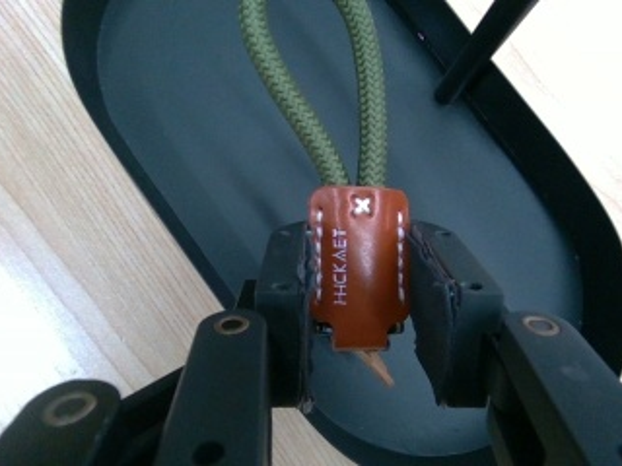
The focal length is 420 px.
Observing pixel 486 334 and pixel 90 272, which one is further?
pixel 90 272

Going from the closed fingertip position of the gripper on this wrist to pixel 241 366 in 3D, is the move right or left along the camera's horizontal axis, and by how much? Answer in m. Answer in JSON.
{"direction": "left", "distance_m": 0.022}

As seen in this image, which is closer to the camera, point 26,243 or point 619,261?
point 619,261

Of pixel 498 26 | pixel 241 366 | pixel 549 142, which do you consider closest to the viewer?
pixel 241 366

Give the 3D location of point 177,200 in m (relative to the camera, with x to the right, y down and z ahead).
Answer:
(-0.063, -0.015, 0.201)

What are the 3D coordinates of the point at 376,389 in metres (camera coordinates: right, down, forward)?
(0.030, 0.072, 0.192)

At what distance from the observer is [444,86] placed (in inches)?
7.84

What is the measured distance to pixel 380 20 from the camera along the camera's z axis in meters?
0.213

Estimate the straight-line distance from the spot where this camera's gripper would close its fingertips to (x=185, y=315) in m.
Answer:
0.112

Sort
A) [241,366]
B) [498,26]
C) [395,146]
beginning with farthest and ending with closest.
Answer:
[395,146] > [498,26] > [241,366]

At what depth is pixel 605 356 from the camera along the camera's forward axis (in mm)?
180

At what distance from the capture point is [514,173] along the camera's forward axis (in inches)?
8.05

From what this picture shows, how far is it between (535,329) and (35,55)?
242 mm

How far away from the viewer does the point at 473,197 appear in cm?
20.3

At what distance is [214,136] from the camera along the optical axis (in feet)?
0.673

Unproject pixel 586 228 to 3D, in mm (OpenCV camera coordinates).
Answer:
(125, -2, 188)

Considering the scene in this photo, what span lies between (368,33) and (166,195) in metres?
0.134

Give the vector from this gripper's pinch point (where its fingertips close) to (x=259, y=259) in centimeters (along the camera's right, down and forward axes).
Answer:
(-3.6, 0.6, 8.7)

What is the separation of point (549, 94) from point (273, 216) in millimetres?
154

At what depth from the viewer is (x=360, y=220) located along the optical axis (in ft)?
0.317

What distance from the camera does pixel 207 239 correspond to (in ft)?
0.655

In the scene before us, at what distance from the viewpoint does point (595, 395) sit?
0.175 feet

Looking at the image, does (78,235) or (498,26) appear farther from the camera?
(78,235)

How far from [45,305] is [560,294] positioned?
24.0 cm

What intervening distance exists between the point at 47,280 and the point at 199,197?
78 millimetres

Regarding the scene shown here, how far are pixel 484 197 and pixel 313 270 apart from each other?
13.8 centimetres

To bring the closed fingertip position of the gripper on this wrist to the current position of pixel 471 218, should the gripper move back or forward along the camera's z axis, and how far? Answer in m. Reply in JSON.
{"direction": "forward", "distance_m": 0.090}
